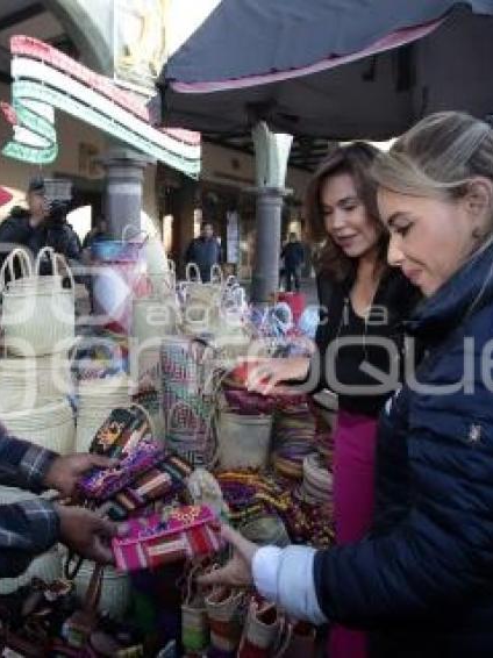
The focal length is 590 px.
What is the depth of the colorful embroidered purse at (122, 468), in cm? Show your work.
Edges: (81, 498), (158, 444)
Actual span ≈ 23.6 cm
Span in pixels = √((158 - 81)² + (498 - 444)²) = 94 px
Distance from the camera = focal length × actual span / span in pixels = 590 × 23.6 / 94 = 148.1 cm
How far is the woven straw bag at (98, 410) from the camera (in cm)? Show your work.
Edges: (87, 379), (87, 451)
Actual span ≈ 31.6 cm
Span in pixels = 451 - 379 = 72 px
Distance from the camera = focal length × actual span / span in pixels = 590 × 31.6 / 72 = 258.9 cm
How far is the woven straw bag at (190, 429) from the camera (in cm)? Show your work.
Edges: (190, 401), (190, 464)
Actual span ≈ 26.9 cm
Span in pixels = 464 - 401 = 63 px
Distance from the camera = focal length × actual span / span in pixels = 590 × 26.9 / 63 = 251.9 cm
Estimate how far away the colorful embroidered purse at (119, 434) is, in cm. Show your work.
Edges: (92, 453), (139, 406)
Actual span ≈ 18.7 cm
Span in pixels = √((139 - 92)² + (453 - 406)²) = 66 px
Distance from the camera = focal length × actual span / span in pixels = 590 × 18.7 / 66 = 167.2 cm
